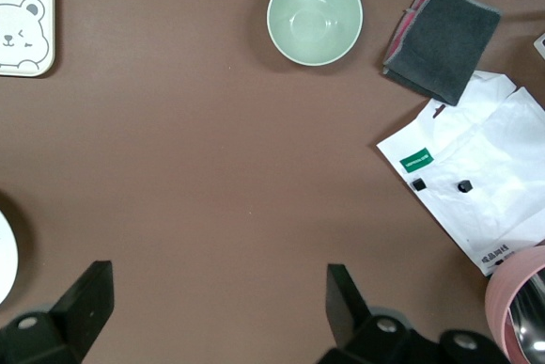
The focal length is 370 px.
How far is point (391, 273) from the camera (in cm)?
55.1
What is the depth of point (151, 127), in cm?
53.3
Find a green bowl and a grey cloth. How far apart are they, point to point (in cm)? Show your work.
Green bowl: at (315, 17), depth ≈ 49.8 cm
Grey cloth: at (442, 39), depth ≈ 49.5 cm
Offset across the image ≈ 17.6 cm
Depth offset = 49.8 − 49.5 = 0.3 cm
Straight-line distance = √(offset across the image² + depth offset²) = √(17.6² + 0.3²) = 17.6 cm
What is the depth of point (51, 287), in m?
0.57
